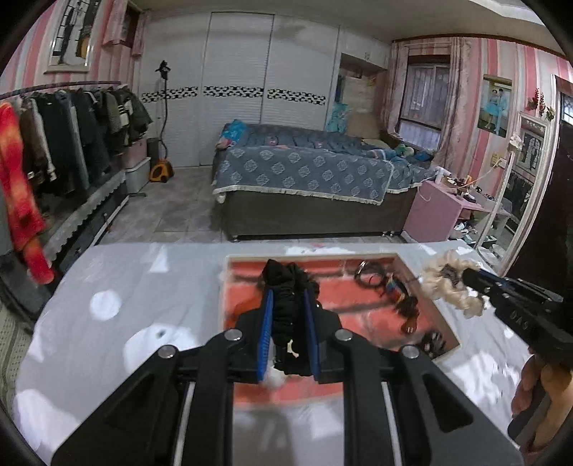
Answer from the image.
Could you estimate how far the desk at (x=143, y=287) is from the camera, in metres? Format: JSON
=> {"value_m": 0.30}
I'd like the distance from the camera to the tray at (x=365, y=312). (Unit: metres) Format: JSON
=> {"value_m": 0.32}
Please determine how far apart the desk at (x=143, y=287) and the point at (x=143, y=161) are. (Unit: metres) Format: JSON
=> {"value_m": 2.75}
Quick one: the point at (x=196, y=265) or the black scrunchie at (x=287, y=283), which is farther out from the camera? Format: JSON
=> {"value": "point at (x=196, y=265)"}
